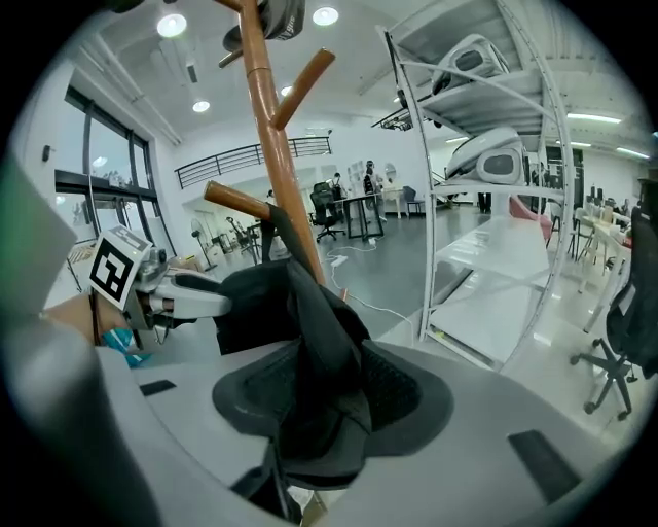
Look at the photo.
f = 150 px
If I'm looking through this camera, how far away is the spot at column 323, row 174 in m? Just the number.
5.37
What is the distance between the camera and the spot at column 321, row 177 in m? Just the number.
5.38
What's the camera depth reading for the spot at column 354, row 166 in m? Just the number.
4.76
